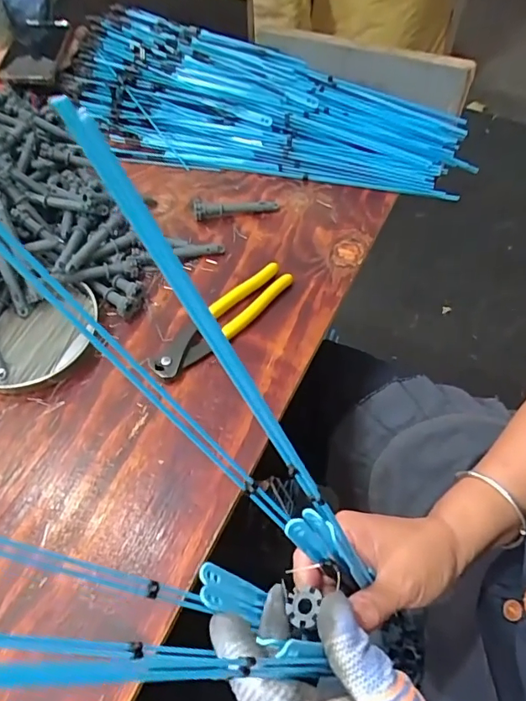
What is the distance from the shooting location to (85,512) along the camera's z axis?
38.0 centimetres

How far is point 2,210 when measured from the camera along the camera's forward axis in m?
0.44

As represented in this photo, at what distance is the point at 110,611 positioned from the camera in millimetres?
341

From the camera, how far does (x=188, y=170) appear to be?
0.59 m

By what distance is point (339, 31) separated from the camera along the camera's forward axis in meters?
1.56

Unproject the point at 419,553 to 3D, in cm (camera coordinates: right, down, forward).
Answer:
(9.7, 12.6, 30.4)

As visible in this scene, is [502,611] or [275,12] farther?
[275,12]

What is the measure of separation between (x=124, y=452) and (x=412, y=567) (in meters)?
0.24

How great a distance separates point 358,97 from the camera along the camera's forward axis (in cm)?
60.9

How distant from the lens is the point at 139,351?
457 mm

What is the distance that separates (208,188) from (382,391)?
0.32 m

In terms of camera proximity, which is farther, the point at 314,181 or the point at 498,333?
the point at 498,333

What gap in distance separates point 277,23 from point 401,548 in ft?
4.75

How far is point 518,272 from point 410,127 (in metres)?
1.05

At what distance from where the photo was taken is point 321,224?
1.793ft

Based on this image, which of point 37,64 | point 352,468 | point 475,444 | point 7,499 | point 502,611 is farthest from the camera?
point 37,64

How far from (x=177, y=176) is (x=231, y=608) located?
485 millimetres

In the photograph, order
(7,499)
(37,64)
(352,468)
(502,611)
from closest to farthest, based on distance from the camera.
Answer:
(502,611) < (7,499) < (352,468) < (37,64)

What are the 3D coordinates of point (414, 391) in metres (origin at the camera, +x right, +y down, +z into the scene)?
(0.171, 0.046, 0.552)

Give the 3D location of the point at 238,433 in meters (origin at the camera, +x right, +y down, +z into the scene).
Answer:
(-0.021, 0.070, 0.411)

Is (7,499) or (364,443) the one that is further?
(364,443)

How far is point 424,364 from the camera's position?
1.28 m

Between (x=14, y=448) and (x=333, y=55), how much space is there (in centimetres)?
57.1
